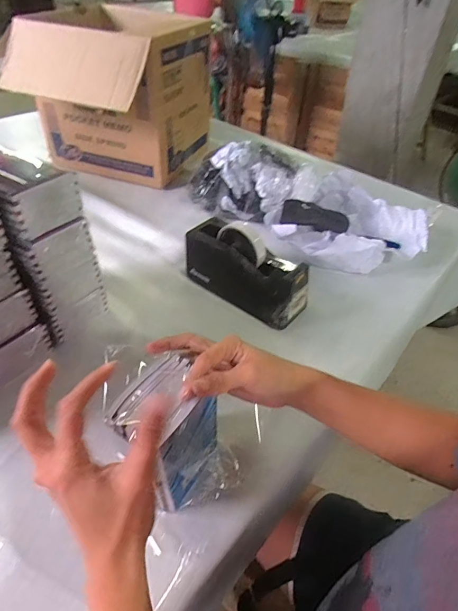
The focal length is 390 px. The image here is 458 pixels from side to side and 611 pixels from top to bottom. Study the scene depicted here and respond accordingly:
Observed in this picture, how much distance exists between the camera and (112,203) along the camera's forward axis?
83.0 centimetres

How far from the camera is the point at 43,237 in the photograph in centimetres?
44.3

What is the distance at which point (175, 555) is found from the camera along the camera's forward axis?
36.6 cm

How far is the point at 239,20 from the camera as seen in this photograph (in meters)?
1.88

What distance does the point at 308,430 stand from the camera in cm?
47.7

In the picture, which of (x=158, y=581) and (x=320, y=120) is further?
(x=320, y=120)

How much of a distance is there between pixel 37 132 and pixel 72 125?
0.17m

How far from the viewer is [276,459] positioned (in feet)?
1.49

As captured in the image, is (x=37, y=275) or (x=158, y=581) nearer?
(x=158, y=581)

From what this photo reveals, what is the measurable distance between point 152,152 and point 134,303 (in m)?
0.38

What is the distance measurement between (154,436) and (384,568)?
20.6cm

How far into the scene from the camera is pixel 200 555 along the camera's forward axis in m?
0.37

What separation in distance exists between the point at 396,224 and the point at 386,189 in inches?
9.74

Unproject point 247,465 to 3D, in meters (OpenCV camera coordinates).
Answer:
(0.021, 0.181, 0.436)

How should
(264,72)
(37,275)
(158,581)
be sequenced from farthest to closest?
(264,72) → (37,275) → (158,581)

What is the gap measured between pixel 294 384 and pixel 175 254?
0.40 m

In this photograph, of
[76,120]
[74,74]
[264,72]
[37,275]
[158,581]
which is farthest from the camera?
[264,72]

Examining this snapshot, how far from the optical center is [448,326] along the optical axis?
167.8cm

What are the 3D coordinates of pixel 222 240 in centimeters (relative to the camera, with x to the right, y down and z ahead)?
(-1.0, -10.1, 59.7)

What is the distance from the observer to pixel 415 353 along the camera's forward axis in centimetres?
155.9

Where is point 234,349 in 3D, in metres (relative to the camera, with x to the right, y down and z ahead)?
(0.005, 0.042, 0.374)

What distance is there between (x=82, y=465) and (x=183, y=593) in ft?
0.64

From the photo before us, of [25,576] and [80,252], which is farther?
[80,252]
